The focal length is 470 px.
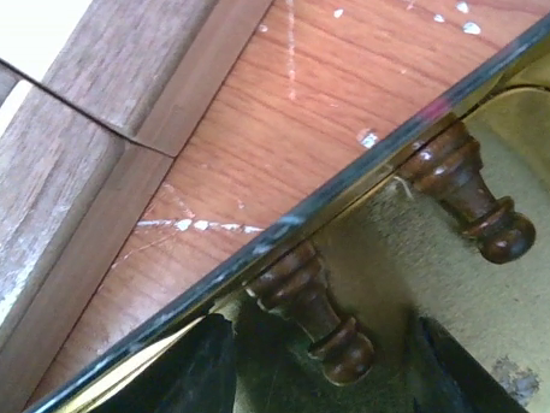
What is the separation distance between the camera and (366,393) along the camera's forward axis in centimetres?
10.2

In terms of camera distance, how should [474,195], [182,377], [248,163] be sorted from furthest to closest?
[248,163], [474,195], [182,377]

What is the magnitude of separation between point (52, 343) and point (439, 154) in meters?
0.093

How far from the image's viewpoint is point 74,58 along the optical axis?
92mm

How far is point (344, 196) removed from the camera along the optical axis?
93 mm

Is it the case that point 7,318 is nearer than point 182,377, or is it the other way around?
point 182,377

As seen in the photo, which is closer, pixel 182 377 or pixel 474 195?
pixel 182 377

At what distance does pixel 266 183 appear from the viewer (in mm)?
109

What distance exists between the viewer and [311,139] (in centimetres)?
10.7

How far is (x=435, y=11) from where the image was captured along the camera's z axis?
10.3cm

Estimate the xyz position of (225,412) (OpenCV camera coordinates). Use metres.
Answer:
(-0.009, 0.040, 0.095)

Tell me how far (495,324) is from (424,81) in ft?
0.181

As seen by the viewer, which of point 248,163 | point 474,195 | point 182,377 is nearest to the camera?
point 182,377

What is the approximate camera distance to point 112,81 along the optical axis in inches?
3.55

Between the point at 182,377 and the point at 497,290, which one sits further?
the point at 497,290

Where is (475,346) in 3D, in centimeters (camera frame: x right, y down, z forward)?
(4.2, 3.0, 9.8)

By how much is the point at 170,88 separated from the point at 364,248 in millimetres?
52

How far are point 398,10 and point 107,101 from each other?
67 mm

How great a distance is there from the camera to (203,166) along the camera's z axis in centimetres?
11.2

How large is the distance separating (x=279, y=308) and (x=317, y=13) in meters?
0.068

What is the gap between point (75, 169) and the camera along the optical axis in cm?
9.1

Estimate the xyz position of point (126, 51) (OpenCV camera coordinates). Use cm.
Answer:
(-2.8, -2.9, 9.0)

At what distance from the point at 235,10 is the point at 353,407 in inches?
3.44
